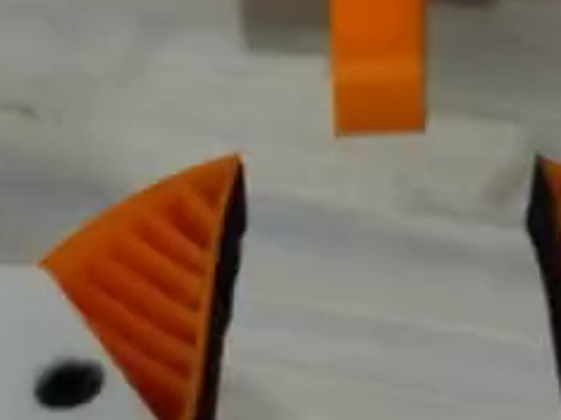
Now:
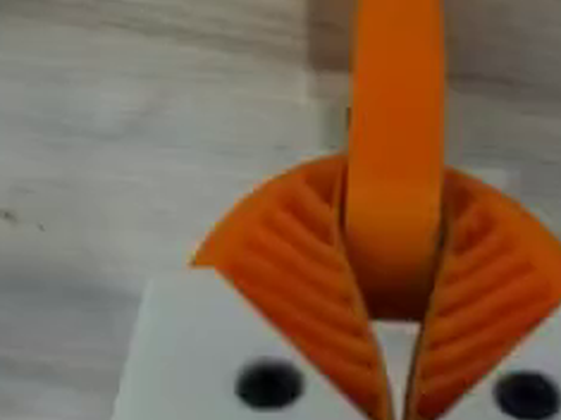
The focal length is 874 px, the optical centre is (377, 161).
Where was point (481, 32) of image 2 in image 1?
out of view
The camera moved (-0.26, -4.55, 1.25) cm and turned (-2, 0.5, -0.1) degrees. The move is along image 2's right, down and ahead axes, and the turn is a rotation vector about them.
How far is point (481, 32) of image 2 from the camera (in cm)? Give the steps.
Match in image 1: out of view, so can't triangulate
Depth by eye ≈ 23.7 cm
